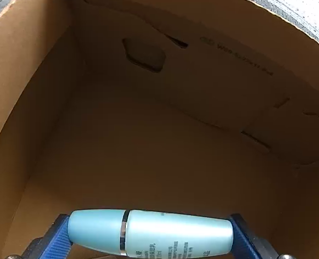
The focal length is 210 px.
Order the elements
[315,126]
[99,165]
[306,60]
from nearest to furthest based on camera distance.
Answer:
[306,60]
[315,126]
[99,165]

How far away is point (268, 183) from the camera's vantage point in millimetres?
162

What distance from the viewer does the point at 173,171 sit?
0.160 meters

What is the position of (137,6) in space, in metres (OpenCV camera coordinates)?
(-0.010, -0.063, 0.096)

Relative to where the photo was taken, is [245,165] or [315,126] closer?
[315,126]

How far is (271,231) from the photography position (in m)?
0.150

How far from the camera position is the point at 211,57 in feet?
0.355

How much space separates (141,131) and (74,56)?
7.9 centimetres

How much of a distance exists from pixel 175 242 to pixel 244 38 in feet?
0.334

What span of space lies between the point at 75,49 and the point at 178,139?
0.342 ft

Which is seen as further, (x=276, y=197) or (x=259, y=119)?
(x=276, y=197)

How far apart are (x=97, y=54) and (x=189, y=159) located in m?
0.106

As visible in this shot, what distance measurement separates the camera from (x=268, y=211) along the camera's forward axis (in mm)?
155

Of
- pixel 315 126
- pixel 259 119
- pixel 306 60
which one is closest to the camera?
pixel 306 60

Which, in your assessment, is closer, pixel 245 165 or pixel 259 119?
pixel 259 119

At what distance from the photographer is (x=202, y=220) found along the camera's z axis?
10.2cm

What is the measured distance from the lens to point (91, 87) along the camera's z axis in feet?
0.572

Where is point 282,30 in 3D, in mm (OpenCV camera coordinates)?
(51, -43, 72)

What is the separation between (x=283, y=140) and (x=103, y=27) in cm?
14.6

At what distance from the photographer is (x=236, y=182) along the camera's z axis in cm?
16.1

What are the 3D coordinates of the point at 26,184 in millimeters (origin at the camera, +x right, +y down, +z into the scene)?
(-111, 42, 148)

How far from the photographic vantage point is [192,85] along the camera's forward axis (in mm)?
140

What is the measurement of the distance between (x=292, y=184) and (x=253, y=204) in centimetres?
4.6
